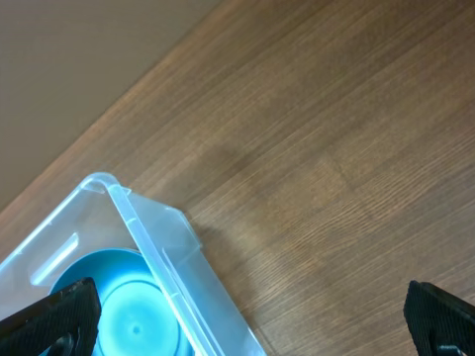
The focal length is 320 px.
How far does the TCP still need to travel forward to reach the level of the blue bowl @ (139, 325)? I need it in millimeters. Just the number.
198
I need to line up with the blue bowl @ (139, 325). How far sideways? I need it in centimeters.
left: 14.6
